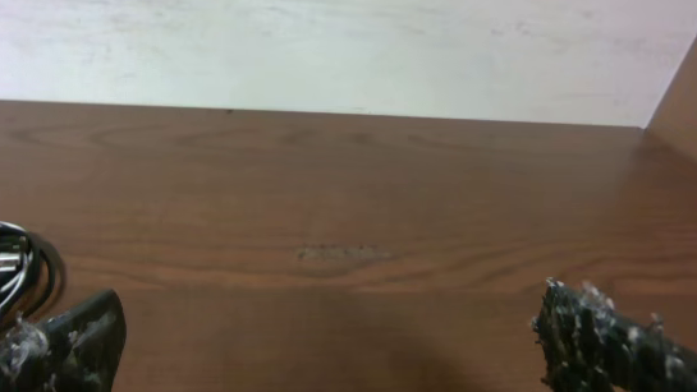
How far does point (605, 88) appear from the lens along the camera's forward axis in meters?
0.620

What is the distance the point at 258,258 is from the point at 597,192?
384 mm

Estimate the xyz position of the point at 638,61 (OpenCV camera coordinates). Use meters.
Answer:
(0.409, -0.190, 0.603)

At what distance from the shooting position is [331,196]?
1.397 ft

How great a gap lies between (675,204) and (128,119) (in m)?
0.663

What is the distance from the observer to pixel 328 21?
1.749 ft

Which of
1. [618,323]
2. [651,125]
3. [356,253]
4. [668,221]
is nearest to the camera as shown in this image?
[618,323]

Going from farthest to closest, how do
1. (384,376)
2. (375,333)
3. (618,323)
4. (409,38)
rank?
1. (409,38)
2. (375,333)
3. (384,376)
4. (618,323)

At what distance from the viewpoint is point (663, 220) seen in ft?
1.462

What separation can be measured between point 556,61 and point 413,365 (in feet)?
1.646

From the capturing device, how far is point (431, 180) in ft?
1.537

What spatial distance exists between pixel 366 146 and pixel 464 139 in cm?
14.2

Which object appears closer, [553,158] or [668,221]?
[668,221]

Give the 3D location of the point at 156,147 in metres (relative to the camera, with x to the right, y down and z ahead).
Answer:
(-0.227, -0.057, 0.475)

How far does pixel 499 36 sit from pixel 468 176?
0.721 ft

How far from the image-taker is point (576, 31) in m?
0.570

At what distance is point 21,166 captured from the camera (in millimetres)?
416

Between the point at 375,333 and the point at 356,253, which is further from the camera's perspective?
the point at 356,253

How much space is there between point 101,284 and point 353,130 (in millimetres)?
357

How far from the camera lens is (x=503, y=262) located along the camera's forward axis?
367 millimetres

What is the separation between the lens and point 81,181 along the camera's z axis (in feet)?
1.320

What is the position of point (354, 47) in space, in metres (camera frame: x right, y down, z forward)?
(0.008, -0.200, 0.555)

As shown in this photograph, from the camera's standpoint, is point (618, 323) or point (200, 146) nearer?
point (618, 323)
